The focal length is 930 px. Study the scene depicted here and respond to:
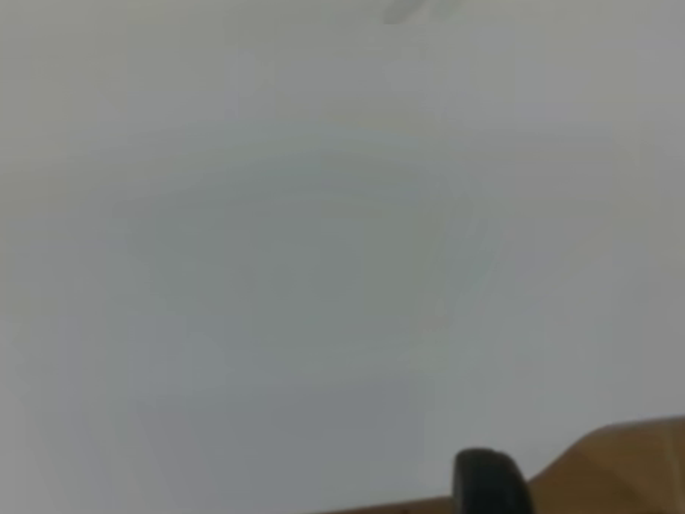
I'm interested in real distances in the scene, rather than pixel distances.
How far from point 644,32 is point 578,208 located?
4.47 inches

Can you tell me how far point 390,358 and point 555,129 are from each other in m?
0.160

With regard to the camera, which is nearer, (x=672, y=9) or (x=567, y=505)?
(x=672, y=9)

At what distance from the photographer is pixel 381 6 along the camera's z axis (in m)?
0.551

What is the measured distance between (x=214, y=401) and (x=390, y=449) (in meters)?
0.096

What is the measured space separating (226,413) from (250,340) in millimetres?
41

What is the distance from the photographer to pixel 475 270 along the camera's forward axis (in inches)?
19.73

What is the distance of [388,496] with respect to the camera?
0.467 meters

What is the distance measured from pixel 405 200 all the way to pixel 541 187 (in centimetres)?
7.5

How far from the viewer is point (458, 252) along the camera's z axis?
0.505 m

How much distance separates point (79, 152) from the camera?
0.530 m

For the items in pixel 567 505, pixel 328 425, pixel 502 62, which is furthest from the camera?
pixel 567 505

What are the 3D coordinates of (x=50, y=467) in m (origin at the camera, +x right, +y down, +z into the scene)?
(-0.151, 0.109, 0.477)

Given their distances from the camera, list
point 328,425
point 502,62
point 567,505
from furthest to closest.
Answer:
point 567,505 → point 502,62 → point 328,425

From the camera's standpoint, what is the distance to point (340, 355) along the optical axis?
49.0 centimetres

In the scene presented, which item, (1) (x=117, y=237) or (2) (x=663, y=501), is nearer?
(1) (x=117, y=237)

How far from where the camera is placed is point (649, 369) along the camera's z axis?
48.1 cm

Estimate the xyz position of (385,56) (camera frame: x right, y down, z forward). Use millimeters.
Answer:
(25, -115, 542)

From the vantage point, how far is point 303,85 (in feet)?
1.766

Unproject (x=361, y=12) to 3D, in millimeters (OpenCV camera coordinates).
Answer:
(11, -142, 551)

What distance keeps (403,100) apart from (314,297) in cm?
12.6

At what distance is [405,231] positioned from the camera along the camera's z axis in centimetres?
51.0

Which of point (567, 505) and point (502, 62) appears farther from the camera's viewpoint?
point (567, 505)
